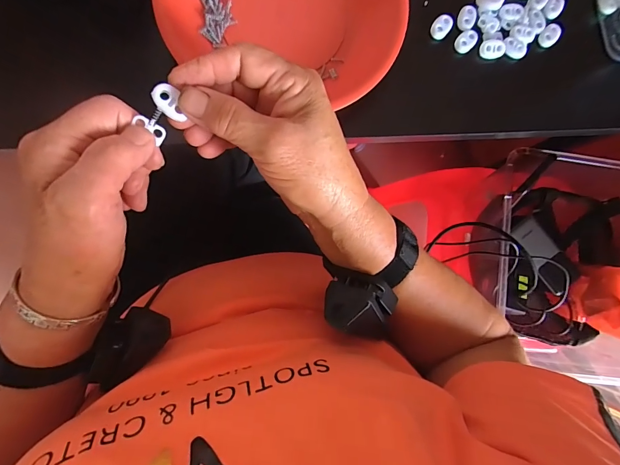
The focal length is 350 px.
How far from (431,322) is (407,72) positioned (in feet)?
0.75

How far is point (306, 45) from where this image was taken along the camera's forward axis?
11.77 inches

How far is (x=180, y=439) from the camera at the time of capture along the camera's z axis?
0.18 meters

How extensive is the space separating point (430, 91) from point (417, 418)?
280mm

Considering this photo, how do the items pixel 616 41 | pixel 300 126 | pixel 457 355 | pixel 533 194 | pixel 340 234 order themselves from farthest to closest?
pixel 533 194, pixel 616 41, pixel 457 355, pixel 340 234, pixel 300 126

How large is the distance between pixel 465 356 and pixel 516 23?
0.30m

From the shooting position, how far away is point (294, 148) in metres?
0.19

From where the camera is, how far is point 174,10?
0.27 m

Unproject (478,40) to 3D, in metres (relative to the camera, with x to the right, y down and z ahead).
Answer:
(0.149, -0.170, 0.309)

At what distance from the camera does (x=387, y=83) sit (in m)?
0.33

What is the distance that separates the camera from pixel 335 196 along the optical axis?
0.698 ft

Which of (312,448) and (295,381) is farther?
(295,381)

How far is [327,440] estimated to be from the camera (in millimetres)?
172

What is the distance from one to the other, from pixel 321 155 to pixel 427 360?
209 mm

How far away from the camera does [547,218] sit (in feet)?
2.00

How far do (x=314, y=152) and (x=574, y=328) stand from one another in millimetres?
623

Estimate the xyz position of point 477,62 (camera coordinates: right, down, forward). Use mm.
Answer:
(153, -155, 319)

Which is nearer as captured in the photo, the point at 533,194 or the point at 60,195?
the point at 60,195

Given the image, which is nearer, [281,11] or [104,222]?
[104,222]

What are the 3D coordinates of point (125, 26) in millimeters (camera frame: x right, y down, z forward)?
(-154, -171, 291)

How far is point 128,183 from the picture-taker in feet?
0.70

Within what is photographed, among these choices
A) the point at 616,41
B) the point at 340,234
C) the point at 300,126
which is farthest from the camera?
the point at 616,41

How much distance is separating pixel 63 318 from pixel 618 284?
0.73 meters
